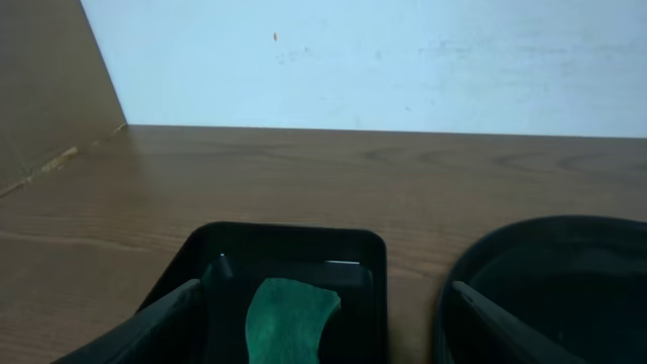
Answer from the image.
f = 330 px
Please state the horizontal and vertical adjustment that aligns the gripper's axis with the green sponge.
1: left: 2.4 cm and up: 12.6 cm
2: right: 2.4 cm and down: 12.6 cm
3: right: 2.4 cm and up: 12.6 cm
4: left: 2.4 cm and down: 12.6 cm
4
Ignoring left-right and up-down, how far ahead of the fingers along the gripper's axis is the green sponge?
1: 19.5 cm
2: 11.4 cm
2
